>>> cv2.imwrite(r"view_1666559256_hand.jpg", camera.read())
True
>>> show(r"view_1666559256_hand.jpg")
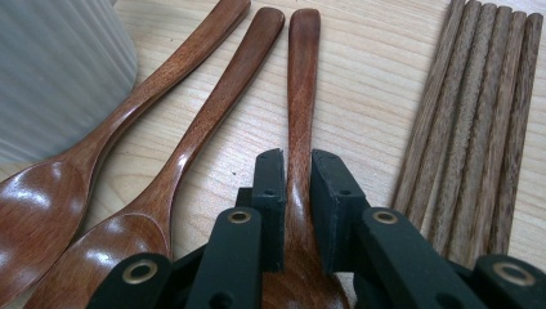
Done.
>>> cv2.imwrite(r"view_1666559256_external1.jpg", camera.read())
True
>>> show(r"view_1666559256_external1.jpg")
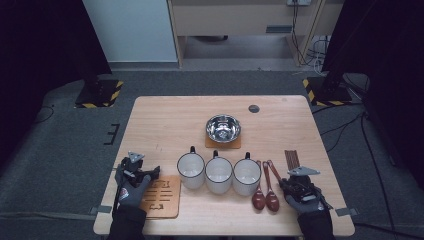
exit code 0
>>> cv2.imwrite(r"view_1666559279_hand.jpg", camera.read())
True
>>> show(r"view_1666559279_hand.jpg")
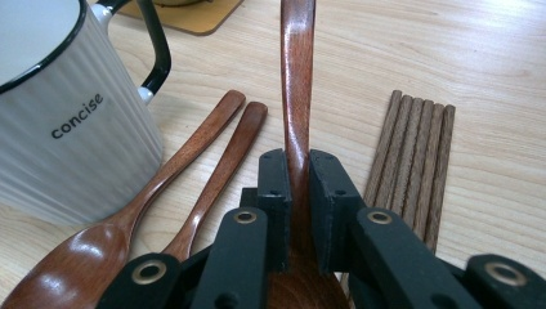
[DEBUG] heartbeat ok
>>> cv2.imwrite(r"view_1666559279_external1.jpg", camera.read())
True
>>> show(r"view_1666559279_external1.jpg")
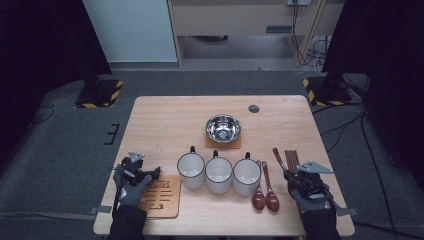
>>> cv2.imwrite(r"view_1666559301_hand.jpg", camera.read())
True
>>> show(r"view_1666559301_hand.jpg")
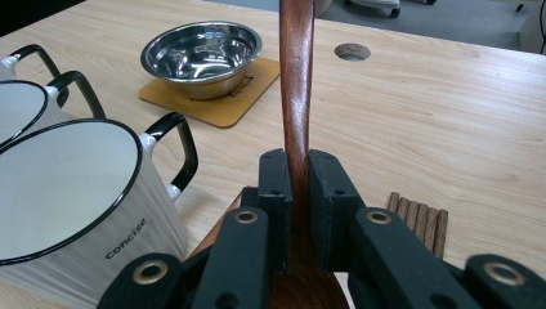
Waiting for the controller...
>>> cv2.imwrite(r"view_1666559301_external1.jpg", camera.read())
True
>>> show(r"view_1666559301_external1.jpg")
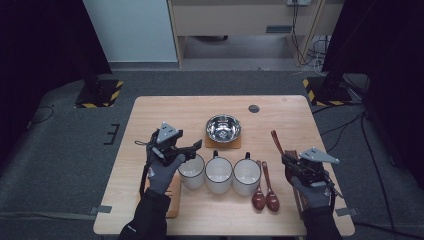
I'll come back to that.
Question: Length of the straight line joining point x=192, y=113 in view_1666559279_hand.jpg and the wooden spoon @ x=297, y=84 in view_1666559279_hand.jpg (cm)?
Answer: 13.2 cm

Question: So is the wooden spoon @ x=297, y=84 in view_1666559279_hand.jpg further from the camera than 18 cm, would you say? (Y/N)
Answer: N

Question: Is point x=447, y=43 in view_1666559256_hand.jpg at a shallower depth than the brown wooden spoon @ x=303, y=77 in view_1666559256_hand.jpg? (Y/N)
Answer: N

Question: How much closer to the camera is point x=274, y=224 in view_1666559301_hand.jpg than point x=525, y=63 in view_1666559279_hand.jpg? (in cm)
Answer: 15.0 cm

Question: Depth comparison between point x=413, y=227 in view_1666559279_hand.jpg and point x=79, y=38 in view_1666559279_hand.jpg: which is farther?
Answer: Point x=413, y=227 in view_1666559279_hand.jpg

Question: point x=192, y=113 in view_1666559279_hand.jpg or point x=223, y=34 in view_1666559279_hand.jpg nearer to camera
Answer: Point x=192, y=113 in view_1666559279_hand.jpg

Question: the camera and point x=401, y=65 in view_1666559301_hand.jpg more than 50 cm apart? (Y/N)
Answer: N

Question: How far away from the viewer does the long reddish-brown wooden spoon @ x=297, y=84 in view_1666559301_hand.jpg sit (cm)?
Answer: 9.4 cm

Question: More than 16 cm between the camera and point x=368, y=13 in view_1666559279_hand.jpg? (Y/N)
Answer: Y

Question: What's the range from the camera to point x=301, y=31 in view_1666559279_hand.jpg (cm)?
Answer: 9.8 cm

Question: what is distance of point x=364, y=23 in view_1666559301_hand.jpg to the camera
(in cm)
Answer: 172.7 cm

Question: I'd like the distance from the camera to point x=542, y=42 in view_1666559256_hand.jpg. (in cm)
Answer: 14.2 cm

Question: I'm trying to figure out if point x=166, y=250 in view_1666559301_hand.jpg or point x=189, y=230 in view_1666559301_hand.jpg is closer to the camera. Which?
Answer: Point x=166, y=250 in view_1666559301_hand.jpg

